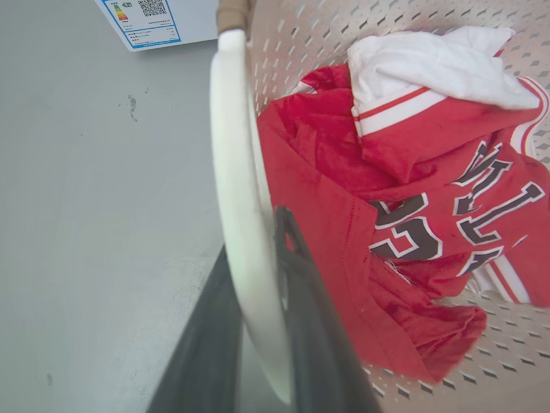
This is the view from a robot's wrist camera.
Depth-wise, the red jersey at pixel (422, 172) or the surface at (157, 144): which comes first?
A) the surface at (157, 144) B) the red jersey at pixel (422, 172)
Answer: B)
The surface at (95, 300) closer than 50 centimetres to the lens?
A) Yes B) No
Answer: A)
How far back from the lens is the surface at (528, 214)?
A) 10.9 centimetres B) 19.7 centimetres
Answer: B)
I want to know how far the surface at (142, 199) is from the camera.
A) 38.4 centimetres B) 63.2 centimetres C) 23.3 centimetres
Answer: C)
